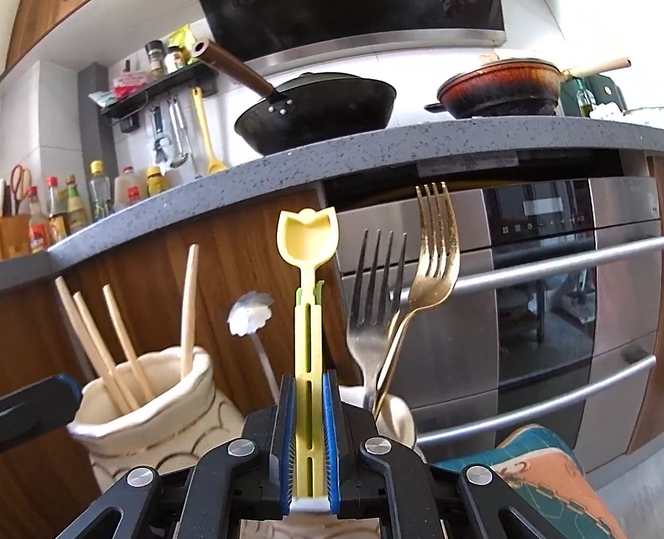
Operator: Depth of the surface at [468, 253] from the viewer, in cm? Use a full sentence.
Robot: The distance between the lens and the surface at [468, 253] is 39 cm.
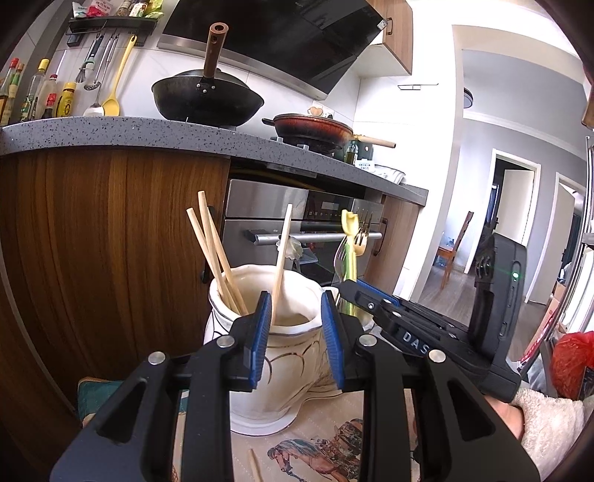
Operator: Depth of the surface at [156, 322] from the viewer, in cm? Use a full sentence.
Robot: The distance between the lens and the surface at [156, 322] is 38 cm.
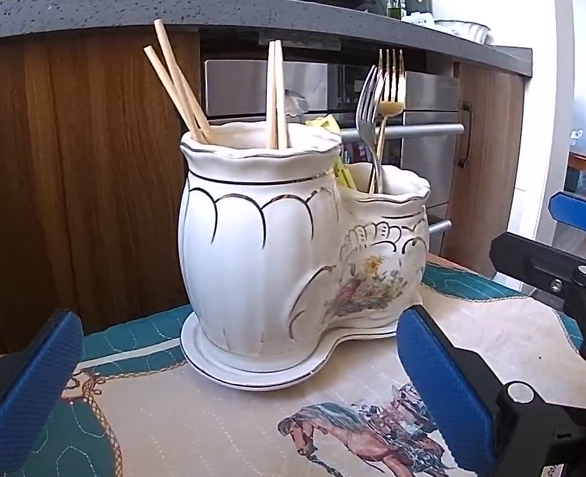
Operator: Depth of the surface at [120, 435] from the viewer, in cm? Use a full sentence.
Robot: The distance between the lens and the surface at [120, 435] is 18 cm.
